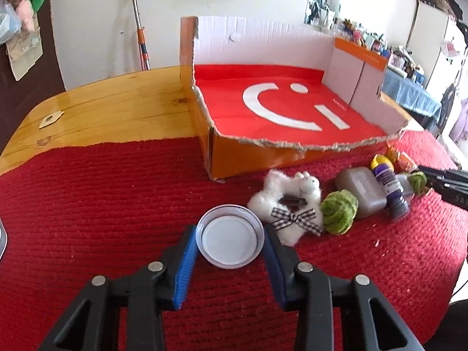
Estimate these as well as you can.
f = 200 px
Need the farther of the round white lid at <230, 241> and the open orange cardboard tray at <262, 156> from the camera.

The open orange cardboard tray.

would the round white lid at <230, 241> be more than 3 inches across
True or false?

False.

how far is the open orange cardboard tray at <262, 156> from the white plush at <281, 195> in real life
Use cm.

3.3 centimetres.

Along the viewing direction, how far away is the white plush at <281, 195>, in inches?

5.9 inches.

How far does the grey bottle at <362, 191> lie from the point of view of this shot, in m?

0.148 metres.

